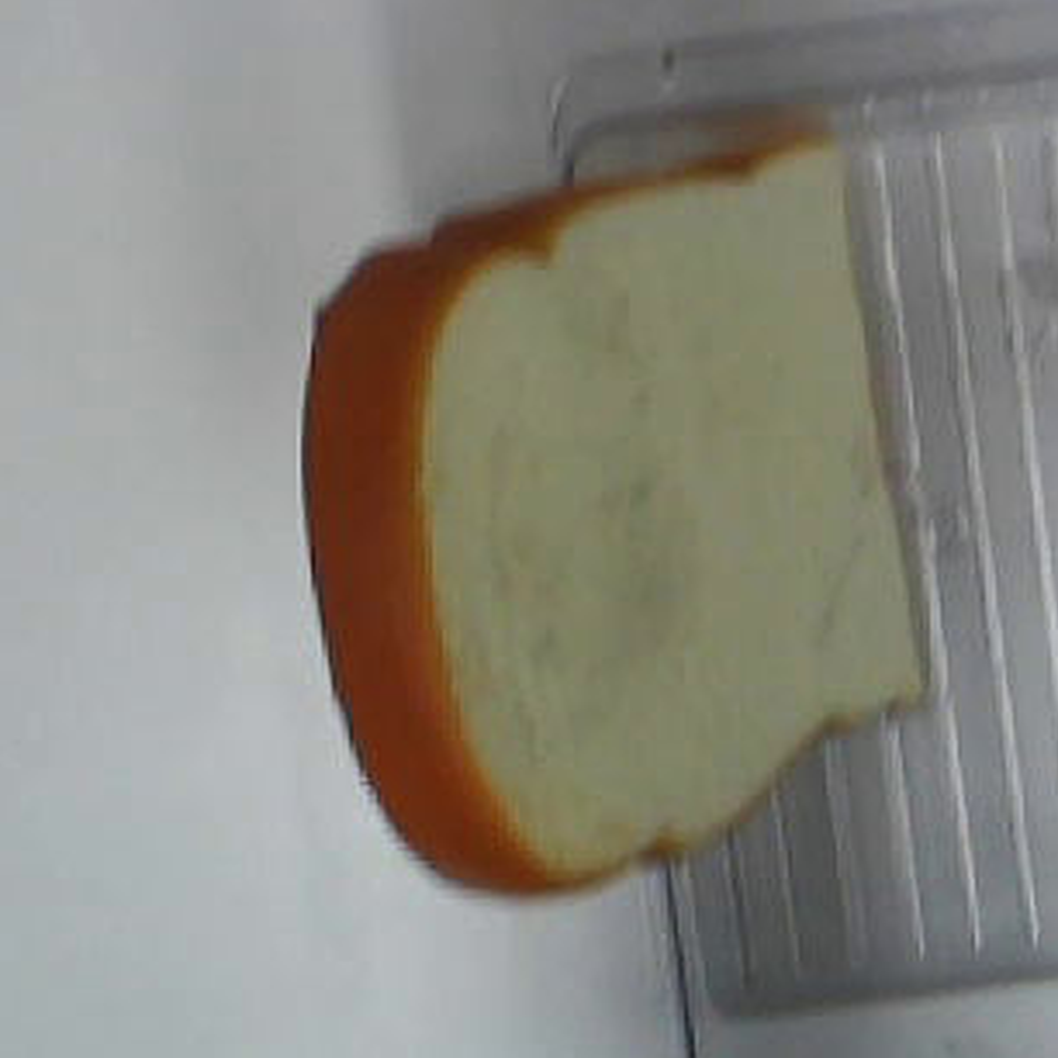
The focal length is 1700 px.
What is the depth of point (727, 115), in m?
0.319
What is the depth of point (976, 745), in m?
0.330
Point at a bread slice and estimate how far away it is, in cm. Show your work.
Location: (606, 541)
Endpoints: (550, 200), (658, 851)
Size in pixels = sqrt((658 - 550)^2 + (851 - 200)^2) = 660 px
Real size ≈ 9.2 cm
Depth = focal length * real size / size in pixels = 1700 * 9.2 / 660 = 23.7 cm
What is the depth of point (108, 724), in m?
0.327
